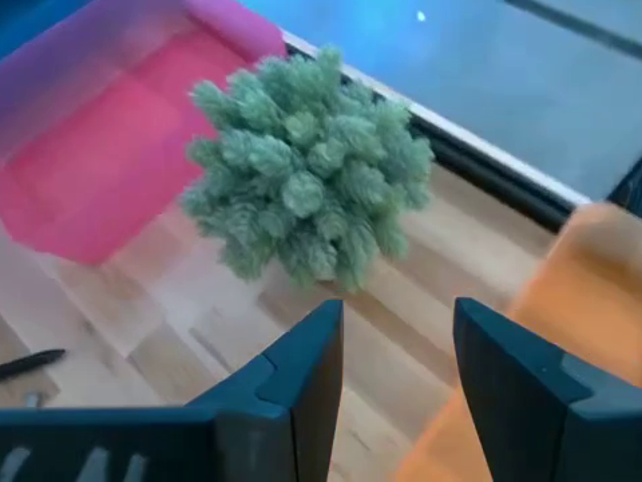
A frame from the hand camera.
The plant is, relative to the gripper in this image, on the left.
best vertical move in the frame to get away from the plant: down
